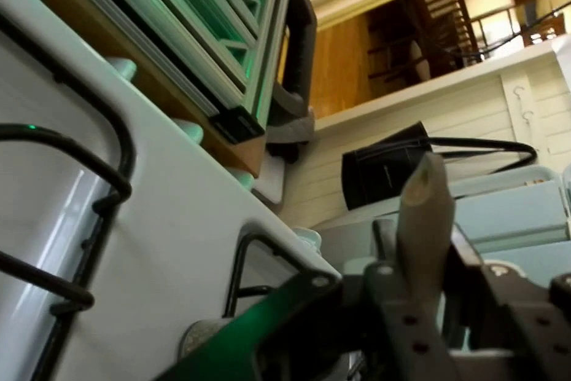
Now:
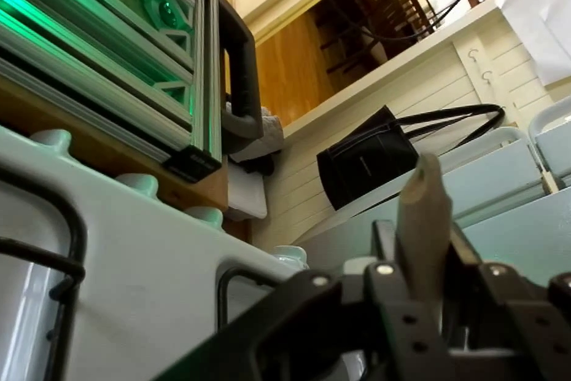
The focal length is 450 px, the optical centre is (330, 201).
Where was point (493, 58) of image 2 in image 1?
[537, 100]
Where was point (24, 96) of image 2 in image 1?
[101, 20]
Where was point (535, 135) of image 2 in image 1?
[568, 180]
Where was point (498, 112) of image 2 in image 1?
[530, 153]
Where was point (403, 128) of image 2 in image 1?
[433, 147]
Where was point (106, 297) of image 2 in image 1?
[140, 224]
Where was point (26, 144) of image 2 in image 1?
[98, 60]
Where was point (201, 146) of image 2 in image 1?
[249, 109]
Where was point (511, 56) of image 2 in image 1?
[556, 102]
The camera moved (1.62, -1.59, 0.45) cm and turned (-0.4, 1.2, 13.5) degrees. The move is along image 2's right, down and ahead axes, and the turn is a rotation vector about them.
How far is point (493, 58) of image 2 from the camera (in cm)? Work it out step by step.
Match in image 1: (537, 100)
Lens distortion: small
With the camera's turn undone = (537, 100) rotated by (0.4, -1.2, -13.5) degrees = (497, 53)
Parallax in y = 53 - 58 = -5 px, too small to triangulate
Depth ≈ 151.5 cm
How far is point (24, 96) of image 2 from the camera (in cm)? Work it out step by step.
Match in image 1: (101, 20)
Lens distortion: small
With the camera's turn undone = (101, 20) rotated by (0.4, -1.2, -13.5) degrees = (51, 75)
Parallax in x = 51 - 24 = 27 px
Pixels from centre = 51 - 330 = -279 px
Depth = (focal length * move right - pixels from centre * move ahead) / parallax = (450 * 1.62 - (-279) * 0.45) / 27 = (729 - (-125.55)) / 27 = 854.55 / 27 = 31.6 cm
